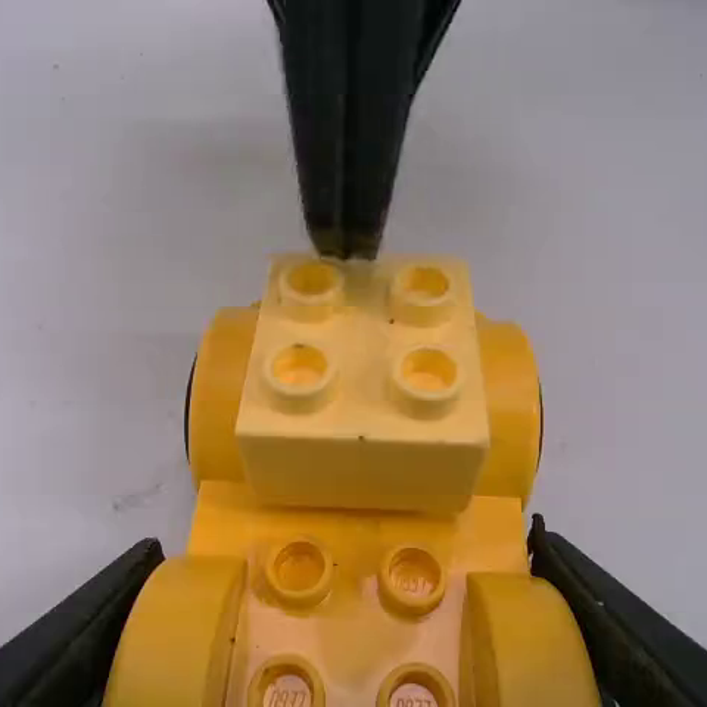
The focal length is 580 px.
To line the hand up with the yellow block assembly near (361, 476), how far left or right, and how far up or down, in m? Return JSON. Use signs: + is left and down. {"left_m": -0.002, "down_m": -0.025}
